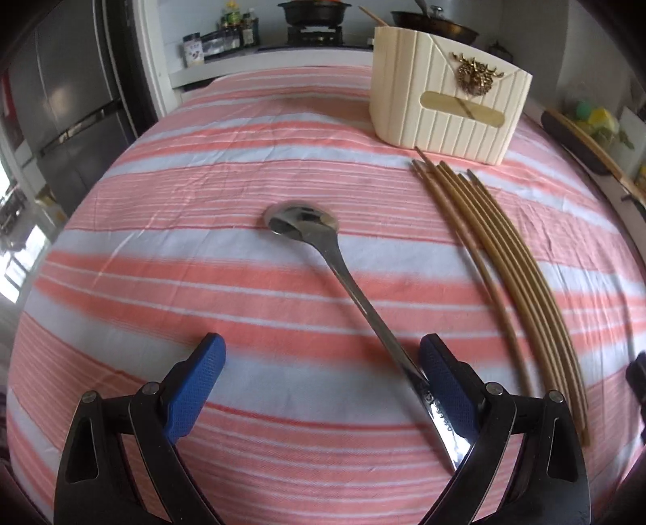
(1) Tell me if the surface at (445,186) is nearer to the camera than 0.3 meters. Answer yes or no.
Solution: Yes.
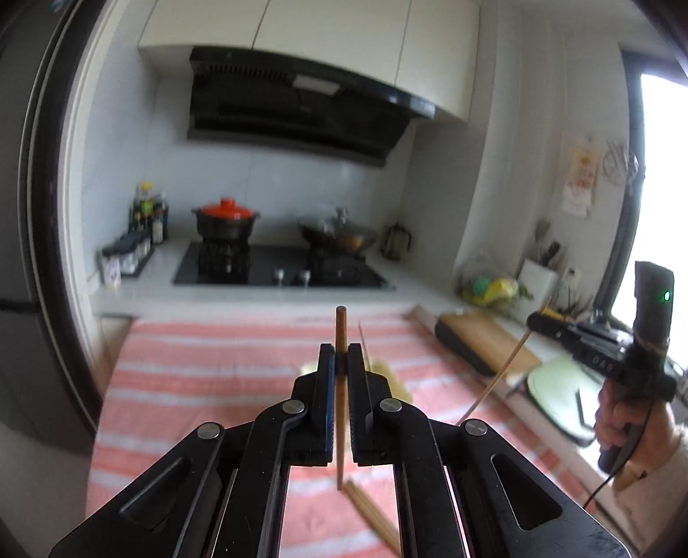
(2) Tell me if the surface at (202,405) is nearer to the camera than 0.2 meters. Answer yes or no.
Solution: No.
